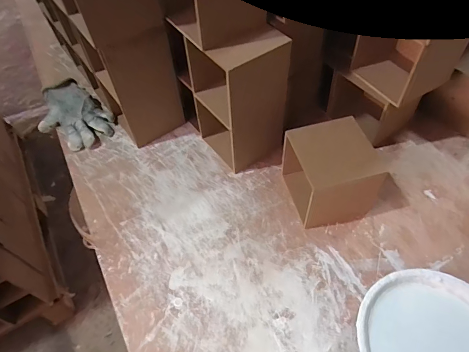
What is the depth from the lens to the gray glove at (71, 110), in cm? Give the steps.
Opposite edges: (39, 123), (114, 123)
True size across the view ≈ 15.2 cm
Apparent size = 114 − 39 = 75 px
Focal length ≈ 340 px
Distance from the camera = focal length × true size ÷ apparent size = 340 × 15.2 ÷ 75 = 68.9 cm
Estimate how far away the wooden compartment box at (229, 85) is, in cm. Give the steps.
Opposite edges: (238, 38), (238, 170)
True size across the view ≈ 22.0 cm
Apparent size = 170 − 38 = 132 px
Distance from the camera = focal length × true size ÷ apparent size = 340 × 22.0 ÷ 132 = 56.7 cm
